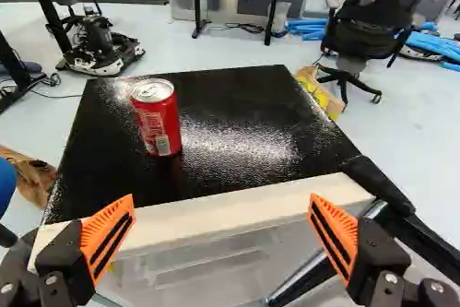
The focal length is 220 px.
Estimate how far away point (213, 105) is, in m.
0.435
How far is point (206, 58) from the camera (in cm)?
228.8
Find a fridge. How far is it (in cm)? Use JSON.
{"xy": [239, 119], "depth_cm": 40.8}
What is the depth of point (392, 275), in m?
0.105
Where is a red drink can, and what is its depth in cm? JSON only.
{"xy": [156, 118], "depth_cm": 28.3}
